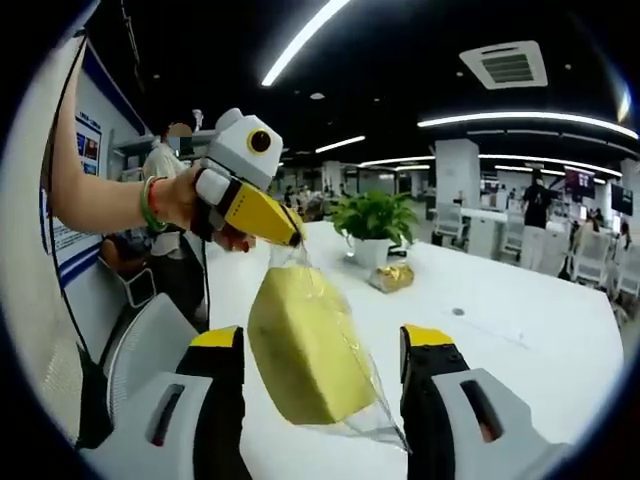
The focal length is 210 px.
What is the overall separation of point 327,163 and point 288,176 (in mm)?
1115

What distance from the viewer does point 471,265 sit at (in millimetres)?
792

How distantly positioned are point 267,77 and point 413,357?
317.3 cm

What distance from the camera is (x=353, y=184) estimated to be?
17.938ft

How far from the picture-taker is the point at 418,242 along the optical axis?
124.3 cm

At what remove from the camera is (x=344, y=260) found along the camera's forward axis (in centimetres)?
98.2

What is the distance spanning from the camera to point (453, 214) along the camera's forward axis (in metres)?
2.87

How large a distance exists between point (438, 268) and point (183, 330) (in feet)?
3.03

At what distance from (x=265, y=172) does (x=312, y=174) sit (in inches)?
222.23

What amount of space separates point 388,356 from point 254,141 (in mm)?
440

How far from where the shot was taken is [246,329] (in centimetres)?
47.8

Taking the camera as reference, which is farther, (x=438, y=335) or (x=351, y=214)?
(x=351, y=214)

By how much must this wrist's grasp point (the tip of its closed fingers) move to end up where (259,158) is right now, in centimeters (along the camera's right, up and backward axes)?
(-7.4, 13.4, -6.8)

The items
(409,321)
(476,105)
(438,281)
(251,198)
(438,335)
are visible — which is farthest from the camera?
(476,105)

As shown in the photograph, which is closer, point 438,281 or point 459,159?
point 438,281

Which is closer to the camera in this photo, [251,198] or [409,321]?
[251,198]

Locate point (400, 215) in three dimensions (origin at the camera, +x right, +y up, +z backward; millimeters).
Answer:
(310, 85, -791)

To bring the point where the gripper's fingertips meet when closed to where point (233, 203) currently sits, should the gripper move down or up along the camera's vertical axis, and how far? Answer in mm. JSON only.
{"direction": "up", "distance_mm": 76}

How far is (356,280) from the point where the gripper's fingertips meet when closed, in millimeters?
652

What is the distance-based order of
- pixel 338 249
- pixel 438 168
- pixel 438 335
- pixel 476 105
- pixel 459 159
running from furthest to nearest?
pixel 438 168 > pixel 459 159 > pixel 476 105 > pixel 338 249 > pixel 438 335

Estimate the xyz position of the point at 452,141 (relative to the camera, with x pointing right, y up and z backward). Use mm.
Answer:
(3365, 2457, -4279)

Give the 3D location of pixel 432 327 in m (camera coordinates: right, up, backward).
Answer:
(0.277, -0.227, -0.442)

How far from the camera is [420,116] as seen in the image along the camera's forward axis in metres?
3.61

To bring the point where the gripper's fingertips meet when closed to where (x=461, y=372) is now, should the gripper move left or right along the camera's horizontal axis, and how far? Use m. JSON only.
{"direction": "right", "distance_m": 0.041}

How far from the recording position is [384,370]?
334 mm

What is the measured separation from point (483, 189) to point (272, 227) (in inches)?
239.50

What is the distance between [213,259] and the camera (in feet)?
3.44
